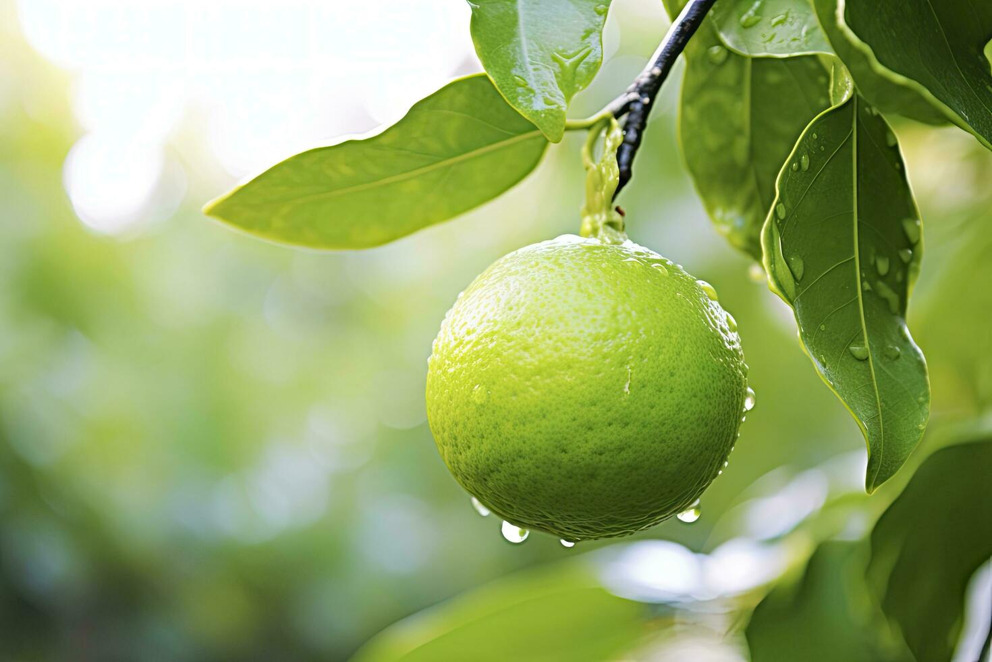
Tell me how far into the scene the spot at pixel (502, 318) sits, measured from the camera. Answer: roughly 220 mm
what is distance of the green leaf at pixel (854, 274) to the camera Answer: roughly 227 mm
The lime fruit at pixel (584, 387) — depth? Answer: roughly 211 mm
Camera-to-spot at pixel (611, 388) range? Answer: roughly 211 mm
How far are the green leaf at pixel (854, 274) and the lime fruit at pixel (584, 387) from each other? Answer: roughly 54 mm
Tell me how far it is between the spot at pixel (607, 265) and the spot at pixel (502, 318). Answer: roughly 20 mm
Depth to the spot at pixel (607, 265), please. Answer: roughly 223 mm
Give the depth of the spot at pixel (695, 433) relative to the camera. Answer: roughly 217 mm
